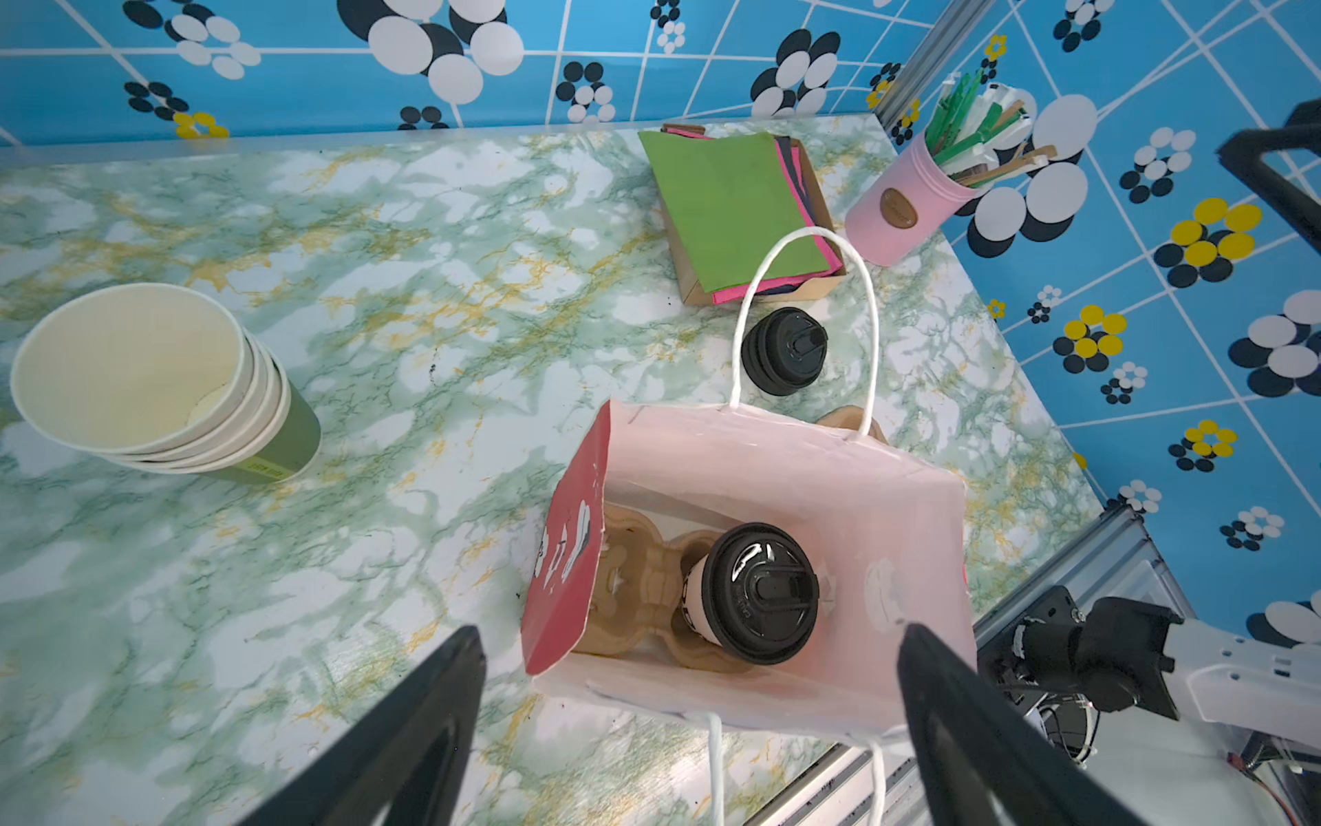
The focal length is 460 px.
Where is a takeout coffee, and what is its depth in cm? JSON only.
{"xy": [750, 594], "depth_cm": 31.8}
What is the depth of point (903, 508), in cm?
29.3
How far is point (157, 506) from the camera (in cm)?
34.2
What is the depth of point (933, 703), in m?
0.082
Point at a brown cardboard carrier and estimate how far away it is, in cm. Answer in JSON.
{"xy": [644, 579], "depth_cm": 39.5}
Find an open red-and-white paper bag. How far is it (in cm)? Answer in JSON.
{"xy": [786, 458], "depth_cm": 29.3}
